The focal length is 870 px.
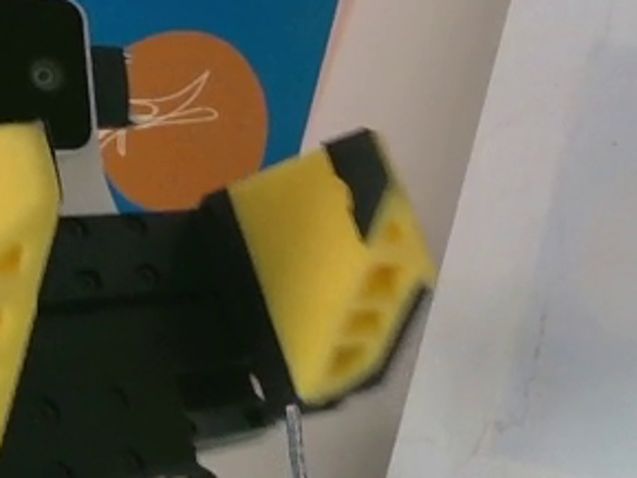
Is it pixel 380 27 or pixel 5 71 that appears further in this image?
pixel 380 27

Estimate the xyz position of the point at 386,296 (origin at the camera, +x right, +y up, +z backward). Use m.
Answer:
(0.014, -0.012, -0.184)

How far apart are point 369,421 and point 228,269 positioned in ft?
1.992

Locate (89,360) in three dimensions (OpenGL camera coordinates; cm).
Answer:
(-5.3, -2.8, -19.9)

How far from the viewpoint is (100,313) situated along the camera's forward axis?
206 millimetres

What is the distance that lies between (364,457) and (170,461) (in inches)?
24.84

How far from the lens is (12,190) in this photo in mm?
126

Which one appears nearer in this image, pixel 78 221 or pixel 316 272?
pixel 316 272

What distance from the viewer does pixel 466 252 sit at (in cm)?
68.9

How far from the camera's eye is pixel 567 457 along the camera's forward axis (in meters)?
0.470

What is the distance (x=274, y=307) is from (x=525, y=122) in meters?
0.472

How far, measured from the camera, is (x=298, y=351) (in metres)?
0.197

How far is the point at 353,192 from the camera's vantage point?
175 millimetres

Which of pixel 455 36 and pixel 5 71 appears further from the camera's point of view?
pixel 455 36

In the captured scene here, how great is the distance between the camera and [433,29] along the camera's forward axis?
0.796 metres

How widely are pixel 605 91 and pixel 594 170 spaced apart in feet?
0.172

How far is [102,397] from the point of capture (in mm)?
195

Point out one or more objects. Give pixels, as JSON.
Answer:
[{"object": "key", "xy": [300, 465]}]
